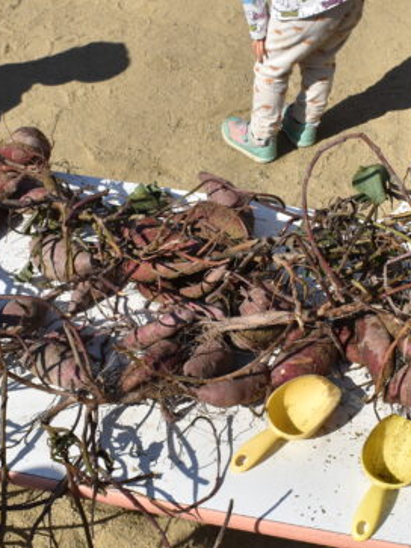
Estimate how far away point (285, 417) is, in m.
1.769
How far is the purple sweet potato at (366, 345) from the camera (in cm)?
183.1
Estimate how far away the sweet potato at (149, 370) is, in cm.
181.1
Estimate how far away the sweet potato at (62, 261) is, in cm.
207.8
